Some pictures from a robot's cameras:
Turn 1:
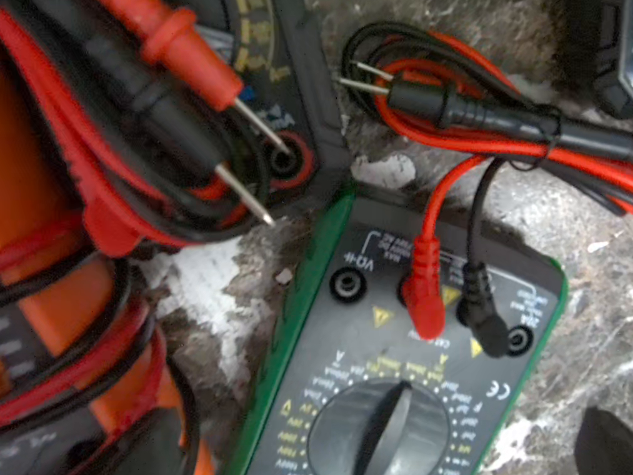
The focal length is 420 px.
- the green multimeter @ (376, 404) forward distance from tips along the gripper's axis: 23 millimetres.
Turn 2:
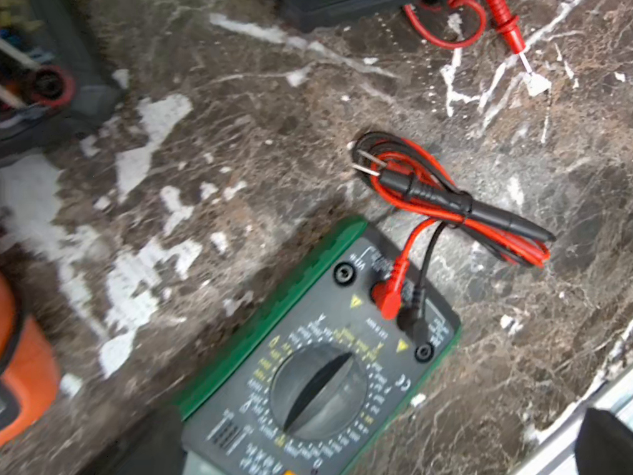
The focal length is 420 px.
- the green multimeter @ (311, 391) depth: 185 millimetres.
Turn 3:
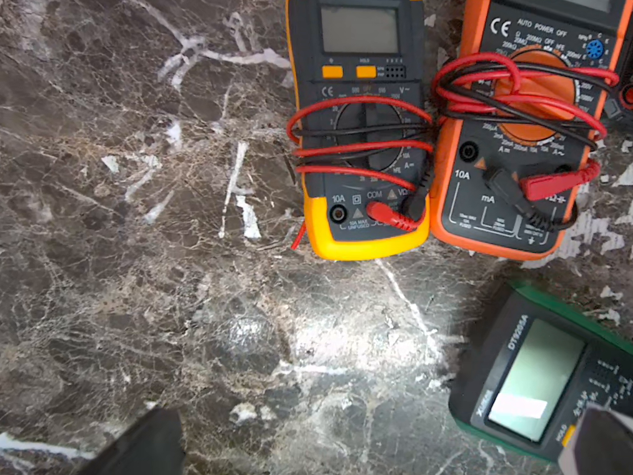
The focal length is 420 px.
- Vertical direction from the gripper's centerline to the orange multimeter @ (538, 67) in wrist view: Up.
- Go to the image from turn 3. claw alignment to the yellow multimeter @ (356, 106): 10 millimetres left, 31 millimetres up.
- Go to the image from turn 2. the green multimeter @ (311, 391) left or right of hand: Left.
